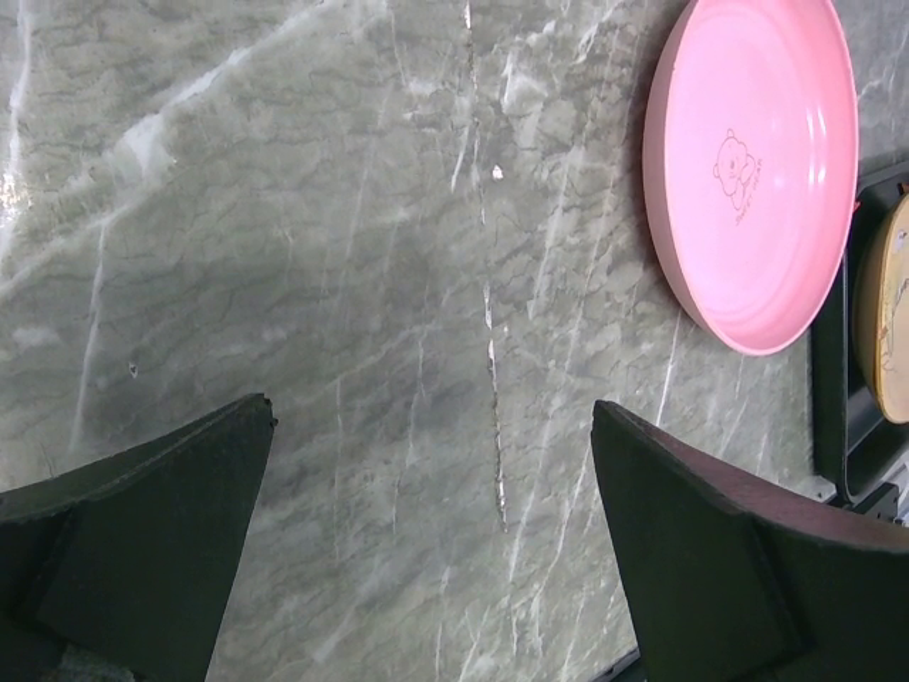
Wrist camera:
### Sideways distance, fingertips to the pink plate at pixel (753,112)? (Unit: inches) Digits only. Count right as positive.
+6.7

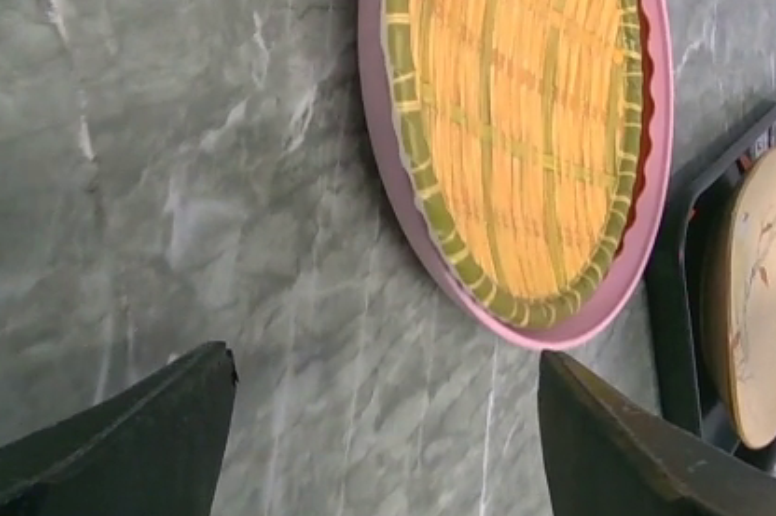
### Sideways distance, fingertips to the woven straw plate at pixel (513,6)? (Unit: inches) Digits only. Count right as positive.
+1.5

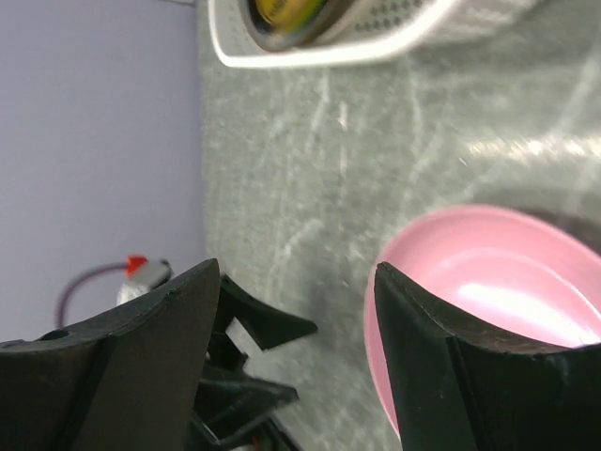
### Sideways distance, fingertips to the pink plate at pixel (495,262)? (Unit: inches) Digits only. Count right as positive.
+4.7

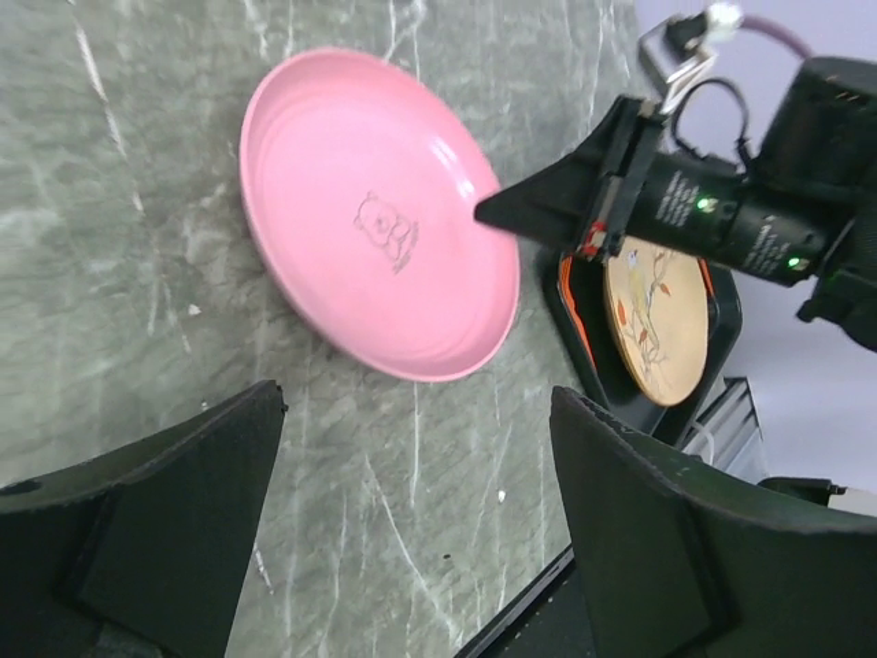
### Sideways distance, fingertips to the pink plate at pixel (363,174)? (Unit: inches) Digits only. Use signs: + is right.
-1.6

